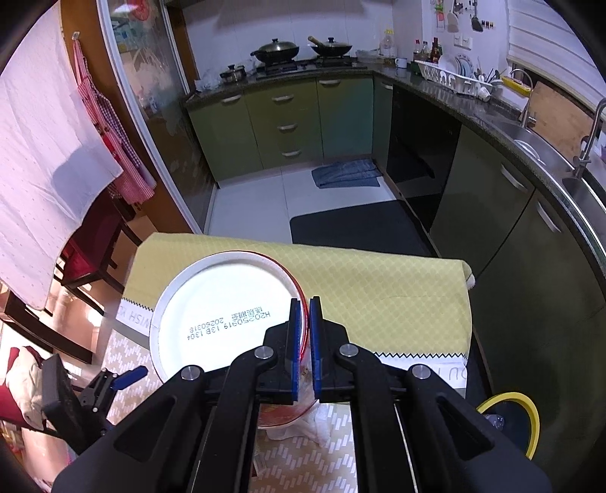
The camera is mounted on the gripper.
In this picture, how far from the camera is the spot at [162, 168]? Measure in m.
Estimated at 0.96 m.
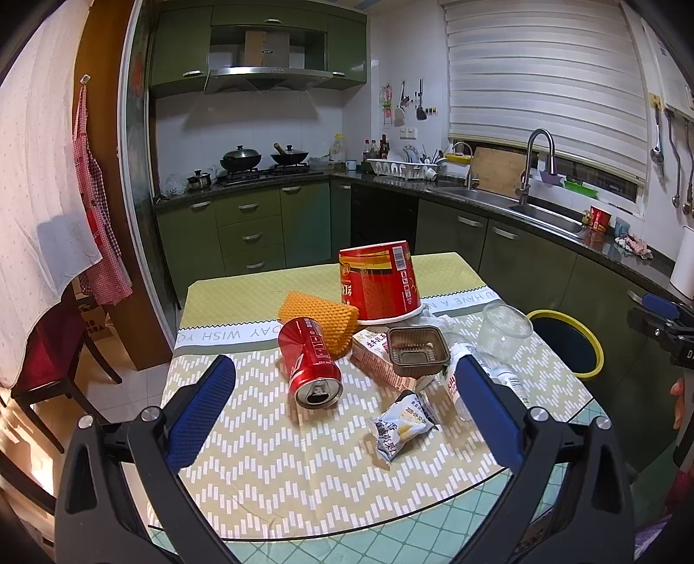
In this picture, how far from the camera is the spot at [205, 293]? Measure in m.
Estimated at 0.49 m.
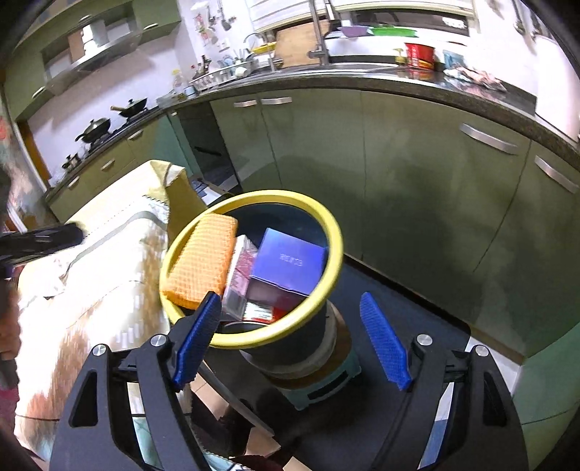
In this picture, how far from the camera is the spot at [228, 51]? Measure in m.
Estimated at 1.22 m.
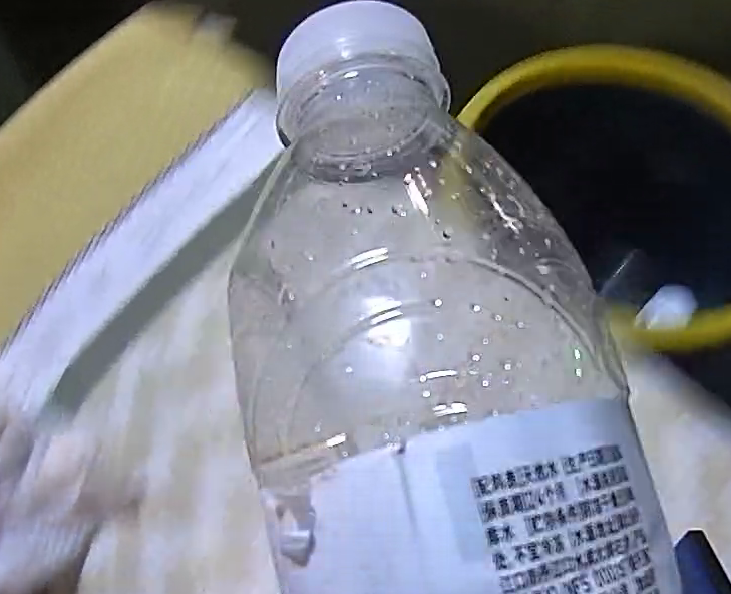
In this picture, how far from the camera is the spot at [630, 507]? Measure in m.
Estimated at 0.07 m.
